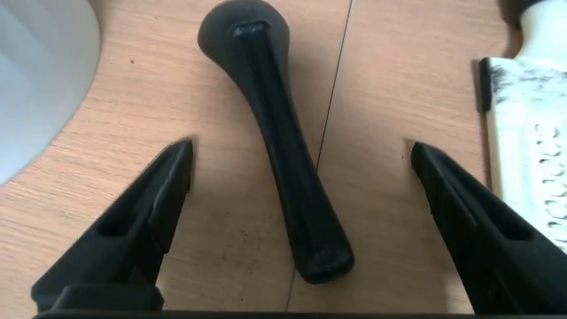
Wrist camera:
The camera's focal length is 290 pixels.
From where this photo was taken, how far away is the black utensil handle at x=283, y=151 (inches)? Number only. 5.0
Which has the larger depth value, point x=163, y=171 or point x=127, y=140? point x=127, y=140
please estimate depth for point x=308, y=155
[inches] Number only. 5.1
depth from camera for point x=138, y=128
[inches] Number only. 5.5
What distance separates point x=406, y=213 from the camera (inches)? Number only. 5.1
